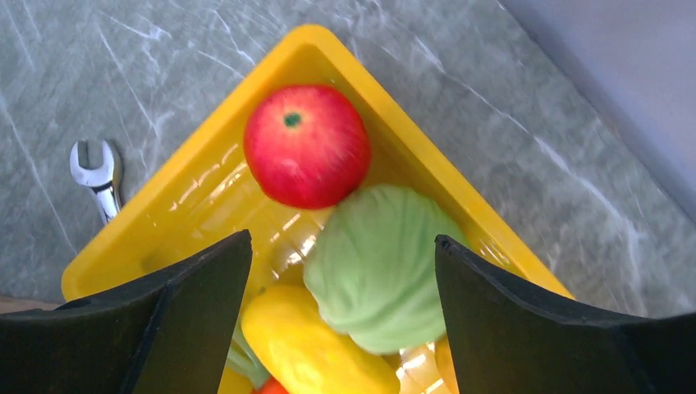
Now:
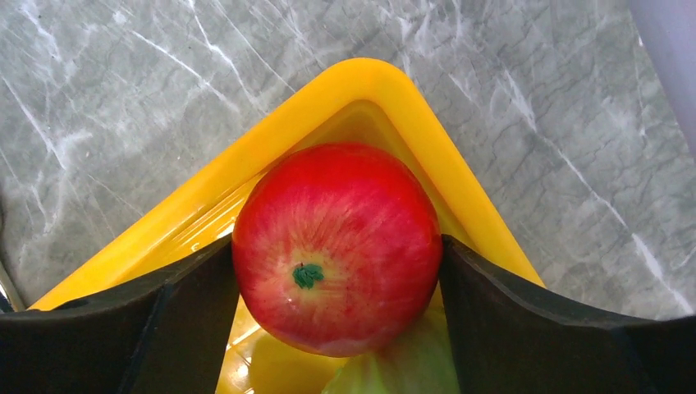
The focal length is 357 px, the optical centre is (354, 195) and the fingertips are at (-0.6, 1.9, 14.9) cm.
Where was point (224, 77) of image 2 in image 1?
[247, 68]
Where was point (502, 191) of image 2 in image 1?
[430, 116]
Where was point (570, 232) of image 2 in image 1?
[486, 141]
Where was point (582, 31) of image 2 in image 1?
[461, 6]
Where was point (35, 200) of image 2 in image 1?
[141, 159]
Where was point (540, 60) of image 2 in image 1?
[437, 28]
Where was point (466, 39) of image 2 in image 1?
[387, 23]
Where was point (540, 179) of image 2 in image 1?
[455, 104]
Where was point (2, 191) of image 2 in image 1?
[124, 155]
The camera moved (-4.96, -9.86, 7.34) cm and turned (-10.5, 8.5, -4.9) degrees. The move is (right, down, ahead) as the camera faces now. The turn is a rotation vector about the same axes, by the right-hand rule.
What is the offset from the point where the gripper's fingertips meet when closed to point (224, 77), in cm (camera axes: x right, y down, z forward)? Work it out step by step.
In image 1: (247, 68)
Lens distortion: small
Corrected for the turn = (247, 68) rotated by (10.5, -8.5, 4.9) degrees = (189, -35)
Parallax in y = -35 - 77 = -112 px
Pixels from centre = -35 - 195 = -230 px
Depth = (focal length * move down - pixels from centre * move ahead) / parallax = (357 * (-9.86) - (-230) * 7.34) / (-112) = (-3520.02 - (-1688.2)) / (-112) = -1831.82 / (-112) = 16.4 cm
Right of the camera = (x - centre x) * depth / focal length = (224 - 354) * 16.4 / 357 = -6.0 cm
Down from the camera = (y - centre y) * depth / focal length = (77 - 195) * 16.4 / 357 = -5.4 cm
From the fingertips = (right, down, depth) - fingertips = (-6.0, -5.4, 16.4) - (-0.6, 1.9, 14.9) = (-5.4, -7.3, 1.5) cm
If I closed now, would that point be between the fingertips? no
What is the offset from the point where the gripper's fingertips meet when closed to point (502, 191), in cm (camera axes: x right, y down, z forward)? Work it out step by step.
In image 1: (430, 116)
Lens distortion: small
Corrected for the turn = (430, 116) rotated by (10.5, -8.5, 4.9) degrees = (388, 51)
Parallax in y = 51 - 191 = -140 px
Pixels from centre = 51 - 195 = -144 px
Depth = (focal length * move down - pixels from centre * move ahead) / parallax = (357 * (-9.86) - (-144) * 7.34) / (-140) = (-3520.02 - (-1056.96)) / (-140) = -2463.06 / (-140) = 17.6 cm
Right of the camera = (x - centre x) * depth / focal length = (502 - 354) * 17.6 / 357 = 7.3 cm
Down from the camera = (y - centre y) * depth / focal length = (191 - 195) * 17.6 / 357 = -0.2 cm
From the fingertips = (right, down, depth) - fingertips = (7.3, -0.2, 17.6) - (-0.6, 1.9, 14.9) = (7.9, -2.1, 2.7) cm
If I closed now, would that point be between the fingertips? no
